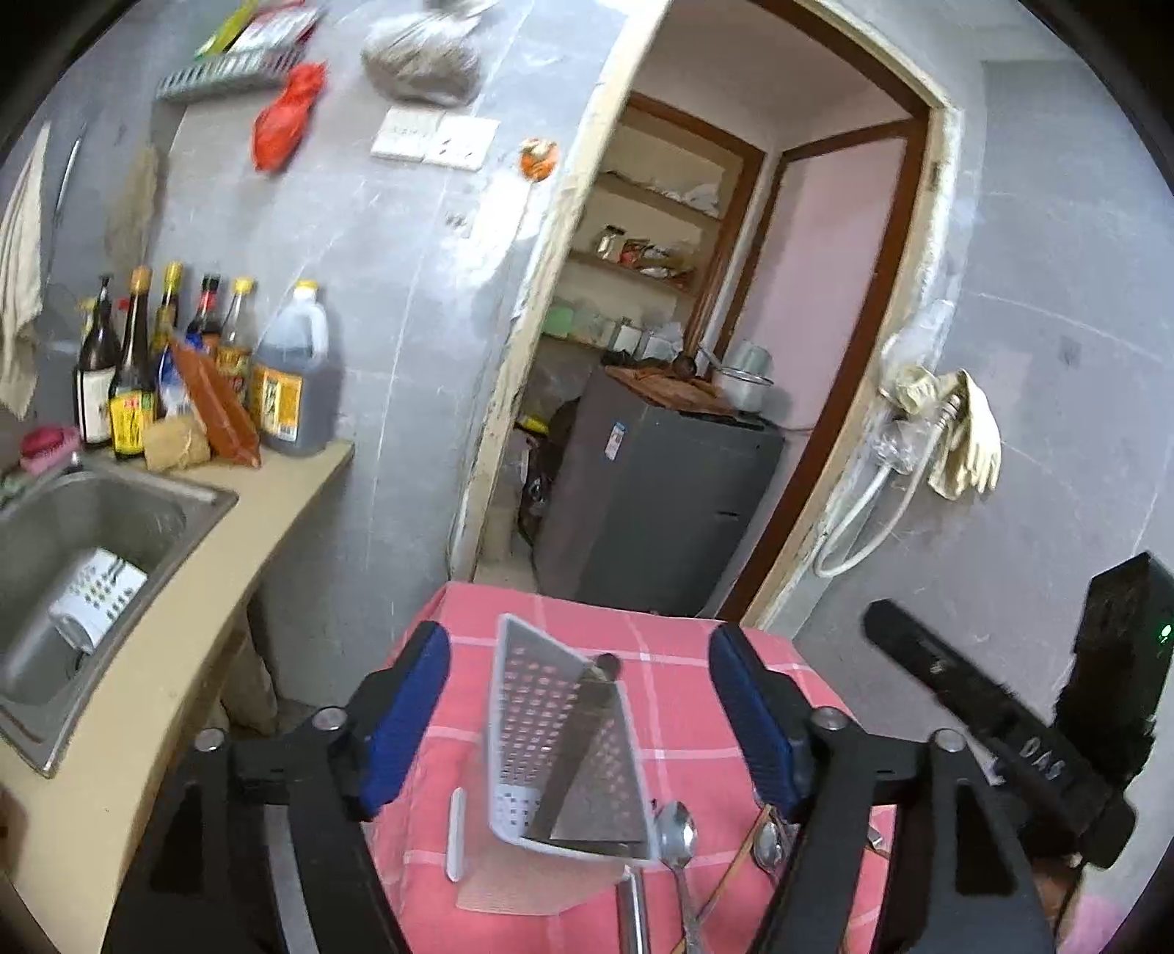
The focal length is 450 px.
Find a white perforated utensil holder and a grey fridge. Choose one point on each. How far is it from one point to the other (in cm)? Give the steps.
White perforated utensil holder: at (511, 872), depth ≈ 13.9 cm
Grey fridge: at (658, 492), depth ≈ 122.5 cm
Gap across the image ≈ 31.5 cm
Depth gap = 122.5 - 13.9 = 108.6 cm
Distance = sqrt(gap across the image^2 + depth gap^2) = sqrt(31.5^2 + 108.6^2) = 113.1 cm
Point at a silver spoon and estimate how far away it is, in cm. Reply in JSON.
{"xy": [674, 823], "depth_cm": 27.6}
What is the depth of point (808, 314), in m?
1.241
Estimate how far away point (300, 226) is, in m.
0.485
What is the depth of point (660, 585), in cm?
138.9
